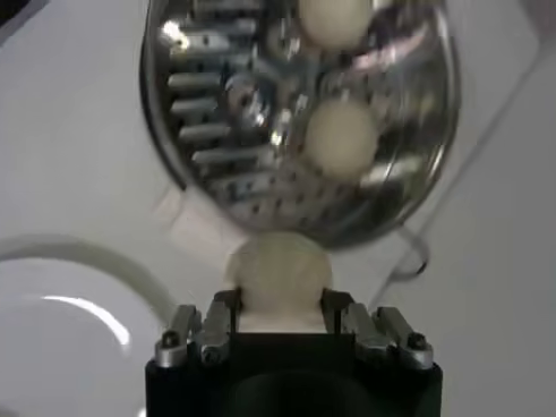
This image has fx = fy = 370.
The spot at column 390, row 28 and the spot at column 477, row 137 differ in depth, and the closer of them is the spot at column 390, row 28.
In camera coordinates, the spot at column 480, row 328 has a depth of 0.69 m.
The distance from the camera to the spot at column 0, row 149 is 0.40 m.
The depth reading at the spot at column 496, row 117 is 0.70 m.
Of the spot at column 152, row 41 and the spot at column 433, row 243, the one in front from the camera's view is the spot at column 152, row 41.
